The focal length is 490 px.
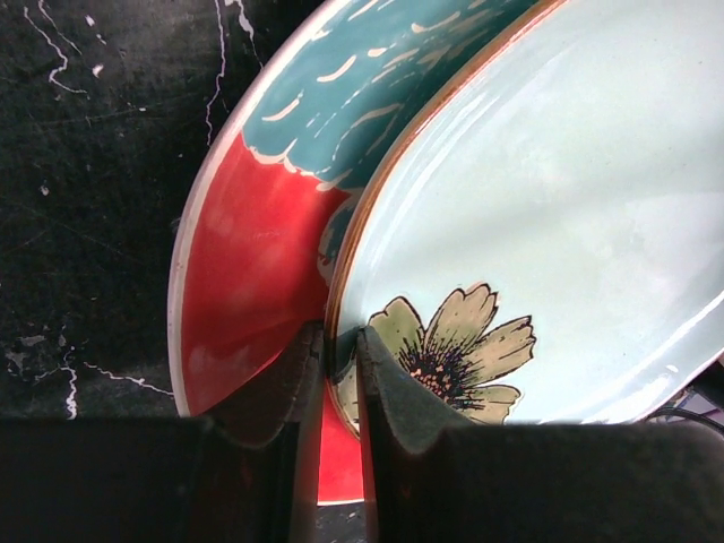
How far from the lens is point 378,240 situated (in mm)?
134

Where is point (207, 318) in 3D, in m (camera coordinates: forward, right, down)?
(0.114, -0.036, 0.011)

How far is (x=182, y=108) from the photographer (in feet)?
0.36

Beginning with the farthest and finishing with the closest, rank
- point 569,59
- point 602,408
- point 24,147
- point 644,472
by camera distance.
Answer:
point 602,408, point 569,59, point 24,147, point 644,472

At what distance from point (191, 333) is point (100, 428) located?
0.08 meters

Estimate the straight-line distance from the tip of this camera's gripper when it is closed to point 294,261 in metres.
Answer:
0.03

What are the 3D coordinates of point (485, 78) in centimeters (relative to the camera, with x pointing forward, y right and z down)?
(11.7, 2.9, -4.6)

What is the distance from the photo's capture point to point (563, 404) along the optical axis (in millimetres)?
228

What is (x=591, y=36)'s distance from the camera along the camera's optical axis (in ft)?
0.40

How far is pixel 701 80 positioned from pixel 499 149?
66 mm

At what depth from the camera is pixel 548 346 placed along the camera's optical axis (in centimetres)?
20.5

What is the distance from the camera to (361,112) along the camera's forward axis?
114 mm

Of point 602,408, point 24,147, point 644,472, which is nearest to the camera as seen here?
point 644,472

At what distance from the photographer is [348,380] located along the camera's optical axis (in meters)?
0.15

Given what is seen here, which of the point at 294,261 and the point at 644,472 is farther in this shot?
the point at 294,261

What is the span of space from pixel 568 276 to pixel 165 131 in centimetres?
14.7

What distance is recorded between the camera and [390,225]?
134 mm

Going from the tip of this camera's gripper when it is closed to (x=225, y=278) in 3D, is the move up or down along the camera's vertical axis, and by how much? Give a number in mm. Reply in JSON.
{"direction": "up", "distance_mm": 17}

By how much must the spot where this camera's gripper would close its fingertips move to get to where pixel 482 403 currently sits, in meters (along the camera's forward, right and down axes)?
(0.053, 0.057, 0.035)

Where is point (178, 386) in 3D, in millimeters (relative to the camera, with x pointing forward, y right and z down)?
(117, -45, 28)

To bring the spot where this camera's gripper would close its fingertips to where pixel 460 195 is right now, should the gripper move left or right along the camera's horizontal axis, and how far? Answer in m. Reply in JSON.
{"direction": "right", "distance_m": 0.035}

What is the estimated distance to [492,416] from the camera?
209 mm

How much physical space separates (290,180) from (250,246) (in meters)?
0.02

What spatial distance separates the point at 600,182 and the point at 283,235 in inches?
4.18

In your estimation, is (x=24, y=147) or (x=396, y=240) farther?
(x=396, y=240)

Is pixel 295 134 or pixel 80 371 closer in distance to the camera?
pixel 295 134

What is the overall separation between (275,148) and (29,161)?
0.173ft
